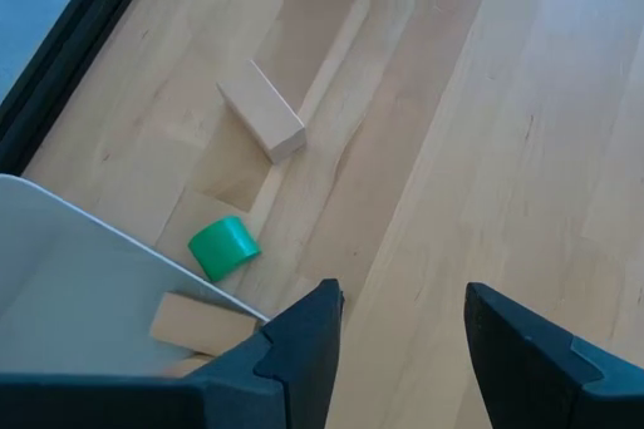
Question: In pixel coordinates with the origin at the top-left and y increasing downward, which has the larger y value: the wood block located at (251, 94) or the green block located at (222, 246)?
Answer: the green block

Question: If the photo is revealed on screen with a downward wipe, which of the green block located at (222, 246) or the wood block located at (251, 94) shows up first?
Answer: the wood block

